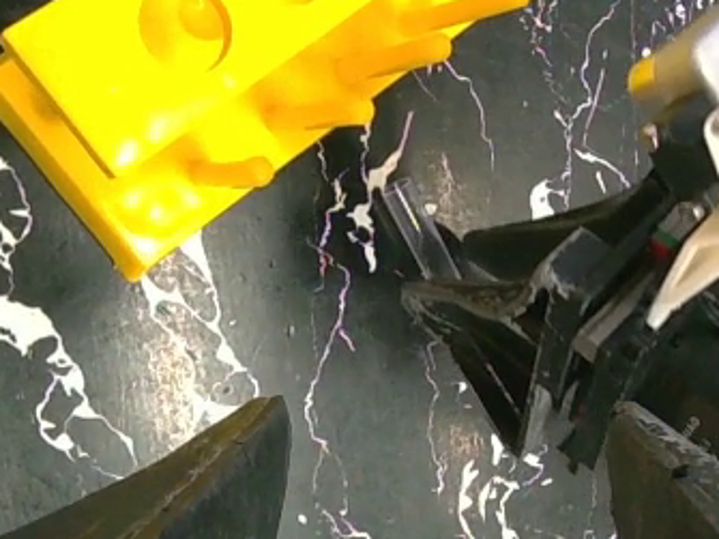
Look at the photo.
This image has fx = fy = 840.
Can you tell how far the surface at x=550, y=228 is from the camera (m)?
about 0.294 m
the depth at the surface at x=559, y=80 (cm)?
about 36.3 cm
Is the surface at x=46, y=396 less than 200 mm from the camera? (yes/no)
no
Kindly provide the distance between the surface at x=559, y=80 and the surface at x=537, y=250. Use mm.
about 99 mm
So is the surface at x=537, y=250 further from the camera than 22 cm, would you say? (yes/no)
yes
